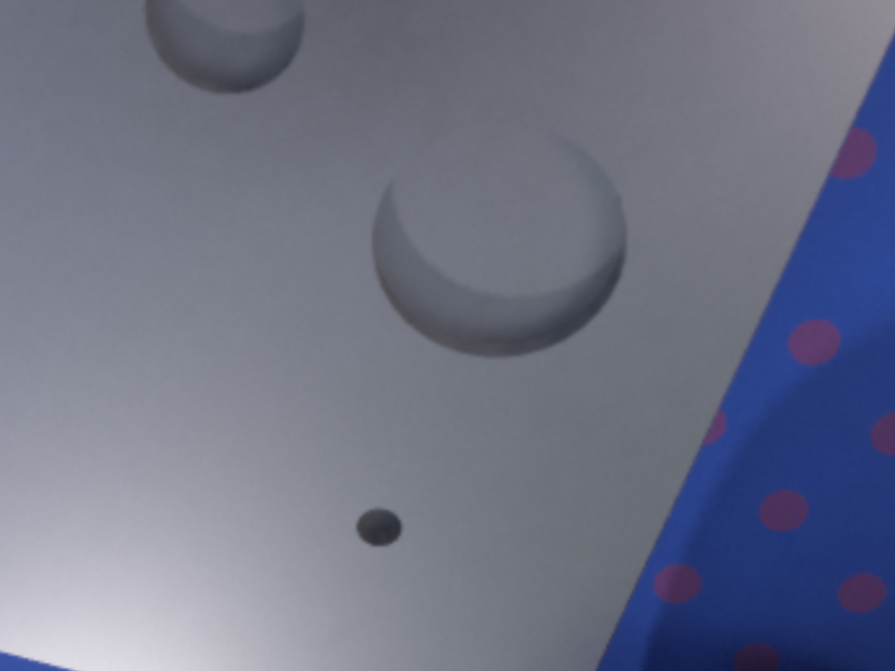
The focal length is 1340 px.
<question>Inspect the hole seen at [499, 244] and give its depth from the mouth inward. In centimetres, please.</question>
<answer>0.4 centimeters</answer>
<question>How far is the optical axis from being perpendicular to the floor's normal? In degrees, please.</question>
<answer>63°</answer>
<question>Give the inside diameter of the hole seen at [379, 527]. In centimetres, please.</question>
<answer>0.7 centimeters</answer>
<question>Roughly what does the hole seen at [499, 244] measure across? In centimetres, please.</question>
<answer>3.5 centimeters</answer>
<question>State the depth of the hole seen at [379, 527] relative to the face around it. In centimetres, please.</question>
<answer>0.4 centimeters</answer>
